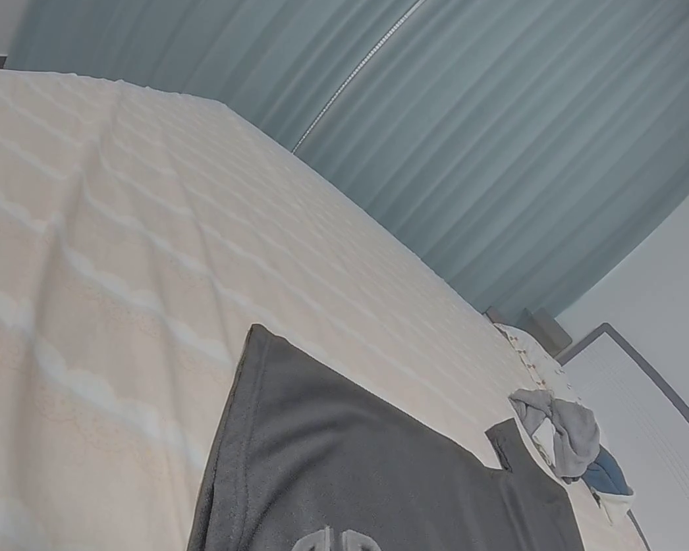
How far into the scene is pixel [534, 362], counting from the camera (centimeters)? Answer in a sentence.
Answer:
The distance from the camera to pixel [534, 362] is 132.0 cm.
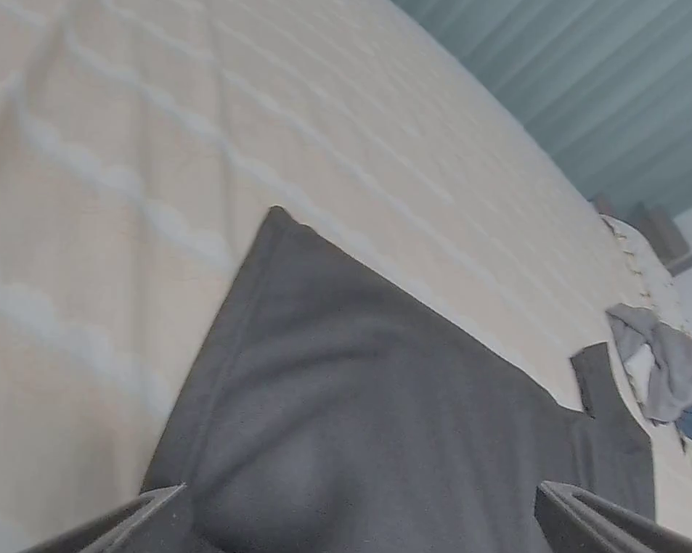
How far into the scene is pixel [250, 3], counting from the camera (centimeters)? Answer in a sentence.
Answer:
The distance from the camera to pixel [250, 3] is 38.2 cm.
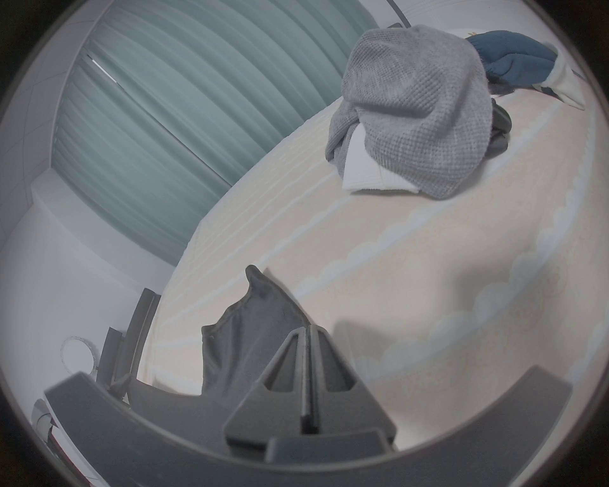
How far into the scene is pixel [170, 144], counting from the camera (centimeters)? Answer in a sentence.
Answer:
The distance from the camera to pixel [170, 144] is 101.0 cm.
